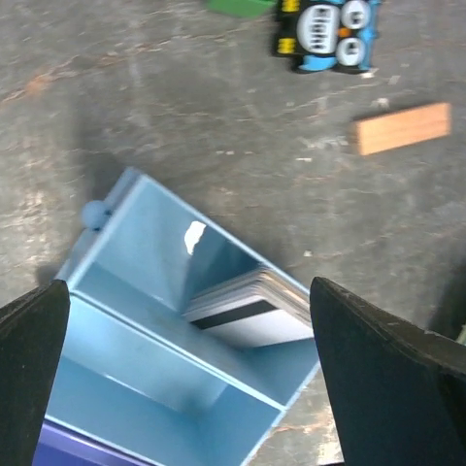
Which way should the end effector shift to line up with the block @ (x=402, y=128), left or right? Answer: right
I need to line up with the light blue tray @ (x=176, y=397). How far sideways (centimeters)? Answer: 1.1 centimeters left
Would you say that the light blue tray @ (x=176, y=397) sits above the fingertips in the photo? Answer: no
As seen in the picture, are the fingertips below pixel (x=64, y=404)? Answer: no
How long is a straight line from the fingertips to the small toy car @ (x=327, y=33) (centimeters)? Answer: 21.5 centimeters
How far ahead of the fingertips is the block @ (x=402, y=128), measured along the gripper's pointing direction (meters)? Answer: 0.174 meters
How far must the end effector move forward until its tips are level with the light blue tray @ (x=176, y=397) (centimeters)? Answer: 3.3 centimeters
